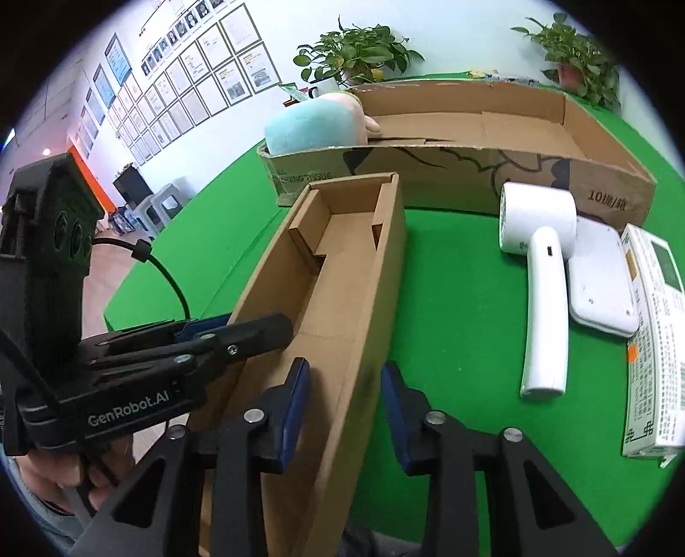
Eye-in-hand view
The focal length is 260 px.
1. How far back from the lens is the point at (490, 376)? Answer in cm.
Approximately 13.3 centimeters
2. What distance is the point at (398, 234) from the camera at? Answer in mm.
Approximately 175 millimeters
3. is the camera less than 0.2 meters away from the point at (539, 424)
Yes
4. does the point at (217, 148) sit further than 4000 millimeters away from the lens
No
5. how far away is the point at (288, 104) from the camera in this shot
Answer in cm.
Approximately 58.4 centimeters
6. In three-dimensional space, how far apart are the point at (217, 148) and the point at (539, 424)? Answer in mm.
Approximately 2372 millimeters
